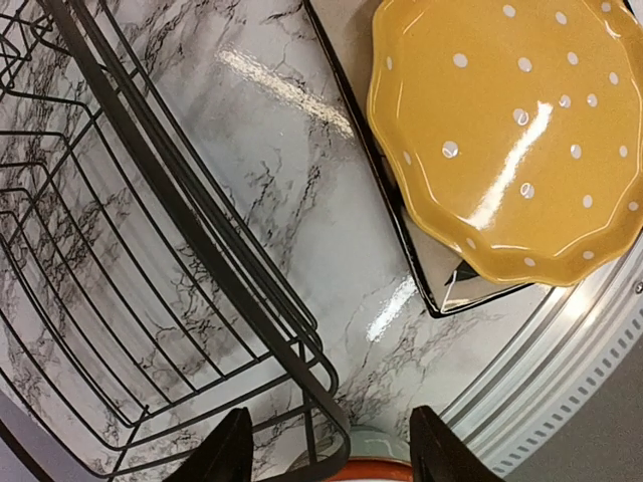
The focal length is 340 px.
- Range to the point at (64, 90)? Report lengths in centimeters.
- About 18.2 cm
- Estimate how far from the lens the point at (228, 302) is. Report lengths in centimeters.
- About 21.7 cm
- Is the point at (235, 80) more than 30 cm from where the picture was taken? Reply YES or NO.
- NO
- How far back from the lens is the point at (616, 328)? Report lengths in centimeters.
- About 20.5 cm
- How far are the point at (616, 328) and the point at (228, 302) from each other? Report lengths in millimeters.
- About 306 mm
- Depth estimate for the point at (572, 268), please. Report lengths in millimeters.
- About 157 mm
